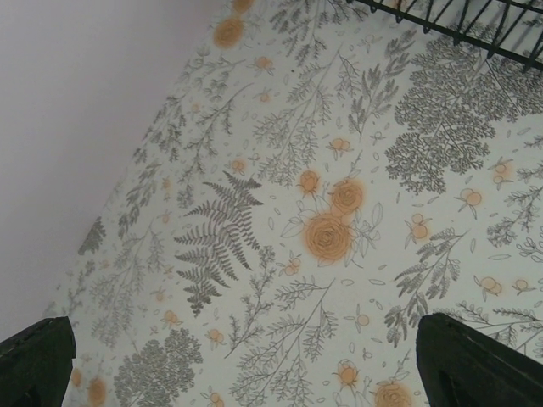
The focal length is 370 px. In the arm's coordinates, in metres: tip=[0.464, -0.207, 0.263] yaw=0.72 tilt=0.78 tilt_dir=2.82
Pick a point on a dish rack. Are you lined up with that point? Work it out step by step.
Dish rack: pixel (542, 29)
Spot straight below the gripper: (375, 297)
Error right in the image ~ 0.143 m
Error up in the image ~ 0.206 m
Image right, in the arm's axes = (cos(yaw), sin(yaw)) = (cos(0.72), sin(0.72)) = (0.752, 0.659)
Image up, in the arm's axes = (-sin(yaw), cos(yaw)) = (-0.659, 0.752)
Move = error right * image right + error up * image up = 0.143 * (0.752, 0.659) + 0.206 * (-0.659, 0.752) = (-0.028, 0.249) m
Target = tip + move = (0.464, -0.207) + (-0.028, 0.249) = (0.436, 0.042) m
Distance to move = sqrt((-0.028)**2 + 0.249**2) = 0.251 m
Lined up (within 0.02 m)? 0.251 >= 0.02, so no
